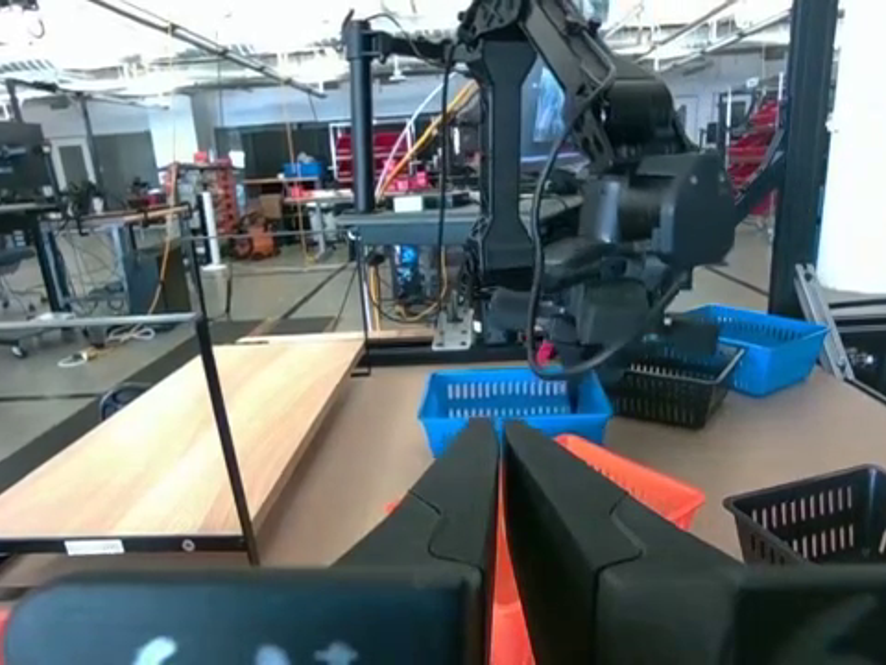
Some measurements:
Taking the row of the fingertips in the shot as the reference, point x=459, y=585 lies below it.
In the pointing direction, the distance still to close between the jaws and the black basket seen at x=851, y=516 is 210 millimetres.
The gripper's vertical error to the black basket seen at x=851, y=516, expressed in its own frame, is 172 millimetres down.
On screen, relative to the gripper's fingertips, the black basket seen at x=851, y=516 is lower.
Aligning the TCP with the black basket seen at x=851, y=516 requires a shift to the right.
